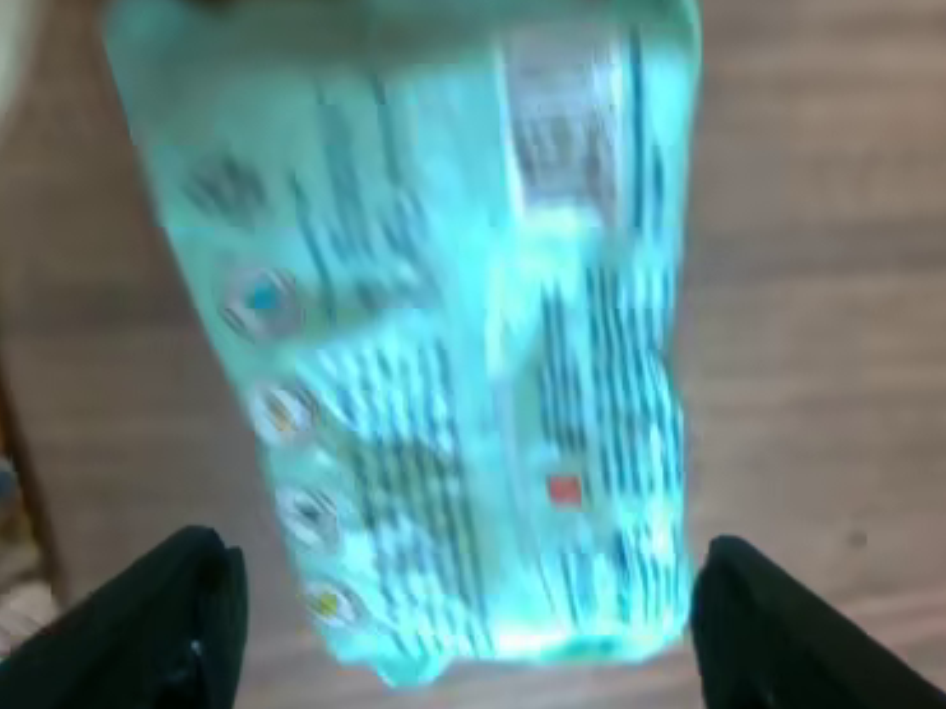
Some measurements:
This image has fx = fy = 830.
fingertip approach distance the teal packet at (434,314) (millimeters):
29
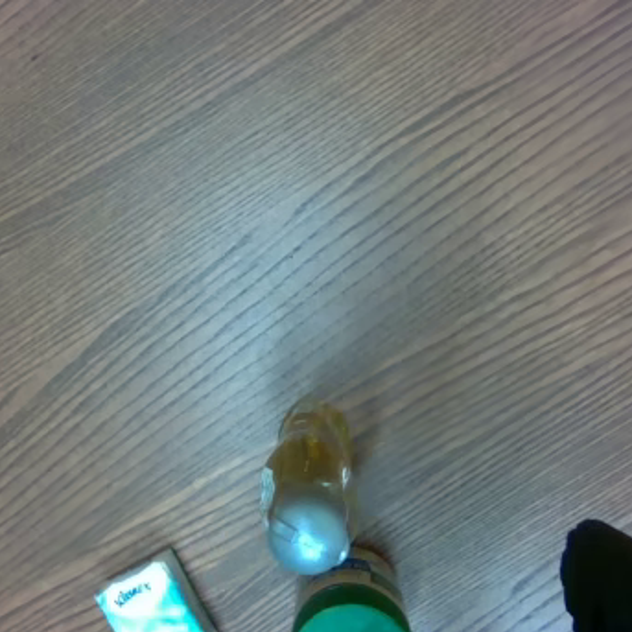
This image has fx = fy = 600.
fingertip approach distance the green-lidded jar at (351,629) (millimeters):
144
